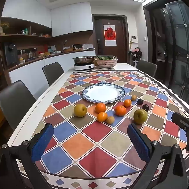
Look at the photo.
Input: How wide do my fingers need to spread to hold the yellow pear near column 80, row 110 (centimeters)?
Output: Roughly 4.8 cm
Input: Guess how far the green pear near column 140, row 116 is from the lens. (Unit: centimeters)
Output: Roughly 24.2 cm
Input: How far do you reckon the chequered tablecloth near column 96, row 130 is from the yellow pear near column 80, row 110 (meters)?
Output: Roughly 0.087 m
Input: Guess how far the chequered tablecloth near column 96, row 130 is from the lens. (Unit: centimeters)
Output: Roughly 26.3 cm
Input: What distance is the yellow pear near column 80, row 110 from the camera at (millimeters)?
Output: Roughly 300 mm
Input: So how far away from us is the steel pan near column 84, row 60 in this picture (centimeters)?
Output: Roughly 90.0 cm
